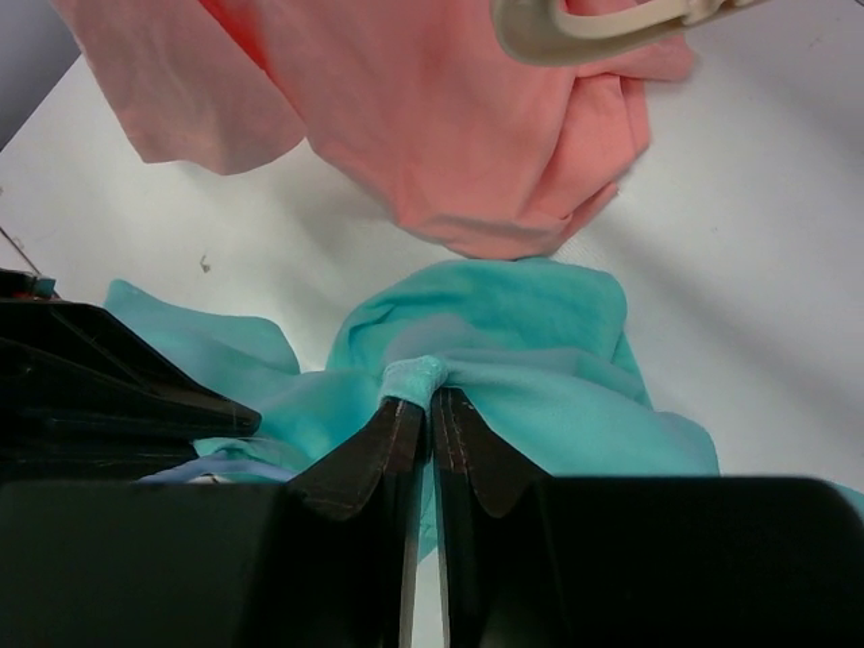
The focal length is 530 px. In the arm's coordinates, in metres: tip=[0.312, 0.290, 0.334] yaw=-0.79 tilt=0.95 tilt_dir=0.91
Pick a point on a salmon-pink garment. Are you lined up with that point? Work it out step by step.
Salmon-pink garment: pixel (493, 154)
Spot straight below the gripper: (427, 396)
Gap right in the image ≈ 0.001 m
Gap up in the image ≈ 0.192 m
Image right, in the arm's axes = (cos(yaw), sin(yaw)) = (cos(-0.79), sin(-0.79)) = (0.704, -0.710)
Image up, in the arm's axes = (-sin(yaw), cos(yaw)) = (0.710, 0.704)
Move = gap right × image right + gap up × image up = 0.001 × (0.704, -0.710) + 0.192 × (0.710, 0.704) = (0.137, 0.134) m
New position = tip + move = (0.312, 0.290) + (0.137, 0.134) = (0.449, 0.424) m
Length of the move = √(0.137² + 0.134²) = 0.192 m
Lined up (within 0.02 m)? 0.192 ≥ 0.02, so no
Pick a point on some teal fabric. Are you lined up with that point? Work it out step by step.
Teal fabric: pixel (523, 334)
Spot straight below the gripper: (427, 396)
Gap right in the image ≈ 0.022 m
Gap up in the image ≈ 0.037 m
Image right, in the arm's axes = (cos(yaw), sin(yaw)) = (cos(-0.79), sin(-0.79)) = (0.704, -0.710)
Image up, in the arm's axes = (-sin(yaw), cos(yaw)) = (0.710, 0.704)
Move = gap right × image right + gap up × image up = 0.022 × (0.704, -0.710) + 0.037 × (0.710, 0.704) = (0.042, 0.010) m
New position = tip + move = (0.312, 0.290) + (0.042, 0.010) = (0.354, 0.300) m
Length of the move = √(0.042² + 0.010²) = 0.043 m
Lined up (within 0.02 m)? 0.043 ≥ 0.02, so no
